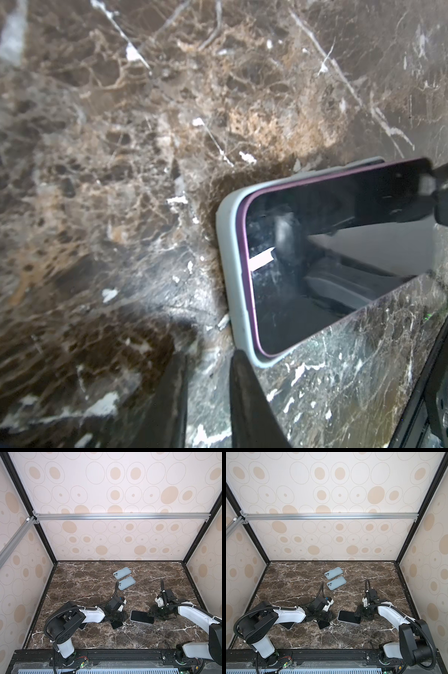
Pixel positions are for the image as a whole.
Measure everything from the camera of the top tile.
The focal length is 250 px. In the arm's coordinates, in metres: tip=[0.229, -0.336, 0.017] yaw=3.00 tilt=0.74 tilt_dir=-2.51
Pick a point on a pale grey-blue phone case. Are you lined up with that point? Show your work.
Pale grey-blue phone case: at (230, 272)
Going straight down, the gripper lands at: (193, 358)
Gap right in the picture ≈ 0.014 m
Gap up in the picture ≈ 0.032 m
Picture right, in the arm's axes = (cos(yaw), sin(yaw)) = (cos(3.00), sin(3.00)) = (-0.990, 0.141)
Picture up, in the arm's axes = (-sin(yaw), cos(yaw)) = (-0.141, -0.990)
Move = gap right × picture right + gap up × picture up = 0.014 × (-0.990, 0.141) + 0.032 × (-0.141, -0.990) = (-0.018, -0.030) m
Goal = tip + move = (0.229, -0.336) + (-0.018, -0.030) = (0.211, -0.366) m
Distance to move = √((-0.018)² + (-0.030)²) = 0.035 m
Lined up (within 0.02 m)? 0.035 ≥ 0.02, so no
